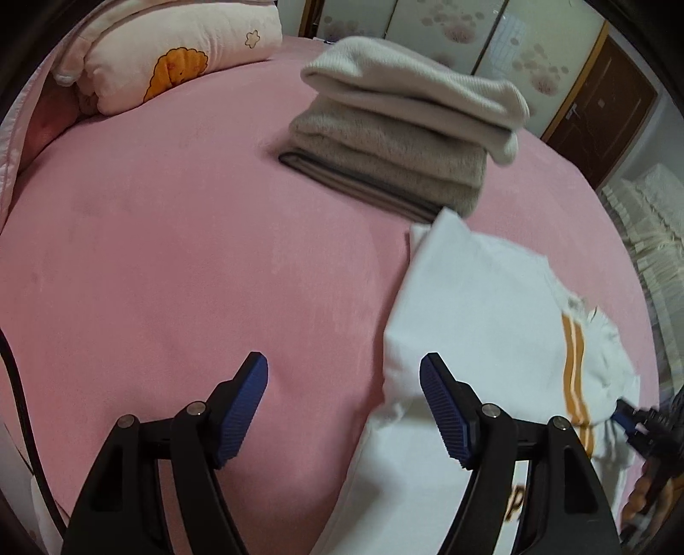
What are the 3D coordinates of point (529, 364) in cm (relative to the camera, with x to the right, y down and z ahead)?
(18.0, 7.2, 19.6)

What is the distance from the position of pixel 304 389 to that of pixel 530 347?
21.8 centimetres

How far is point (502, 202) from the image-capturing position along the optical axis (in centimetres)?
36.1

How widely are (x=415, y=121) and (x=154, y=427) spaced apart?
29.2 centimetres

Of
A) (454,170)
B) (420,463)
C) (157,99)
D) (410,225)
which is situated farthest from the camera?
(157,99)

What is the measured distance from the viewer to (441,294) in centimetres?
21.3

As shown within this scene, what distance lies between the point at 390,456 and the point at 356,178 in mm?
259

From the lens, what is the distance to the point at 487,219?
1.053 ft

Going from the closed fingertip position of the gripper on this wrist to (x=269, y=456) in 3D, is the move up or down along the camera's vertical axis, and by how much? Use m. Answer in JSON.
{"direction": "down", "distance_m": 0.063}

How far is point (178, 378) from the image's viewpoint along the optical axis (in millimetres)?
138

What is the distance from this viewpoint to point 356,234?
0.790ft

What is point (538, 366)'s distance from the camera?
0.646 feet

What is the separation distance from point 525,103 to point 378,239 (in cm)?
20.4

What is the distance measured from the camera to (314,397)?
0.510 ft

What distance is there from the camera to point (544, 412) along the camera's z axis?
17.0 centimetres

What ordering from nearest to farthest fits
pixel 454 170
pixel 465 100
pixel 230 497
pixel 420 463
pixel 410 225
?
pixel 230 497 → pixel 420 463 → pixel 465 100 → pixel 454 170 → pixel 410 225

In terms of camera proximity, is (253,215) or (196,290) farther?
(253,215)

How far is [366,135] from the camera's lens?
231mm

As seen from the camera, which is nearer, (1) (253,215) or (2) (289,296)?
(2) (289,296)

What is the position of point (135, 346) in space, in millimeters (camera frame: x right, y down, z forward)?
(-142, 40, 139)

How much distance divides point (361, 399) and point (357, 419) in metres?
0.015

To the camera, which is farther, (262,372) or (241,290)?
(241,290)

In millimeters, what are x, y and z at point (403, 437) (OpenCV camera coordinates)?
(41, 97, 149)

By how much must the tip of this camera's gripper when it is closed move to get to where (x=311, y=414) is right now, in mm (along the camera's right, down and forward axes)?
(-17, 42, 17)

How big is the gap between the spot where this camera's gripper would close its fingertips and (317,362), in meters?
0.044

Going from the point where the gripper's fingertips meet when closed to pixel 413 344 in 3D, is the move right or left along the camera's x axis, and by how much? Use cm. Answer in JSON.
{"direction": "right", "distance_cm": 5.4}

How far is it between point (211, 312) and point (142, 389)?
0.247ft
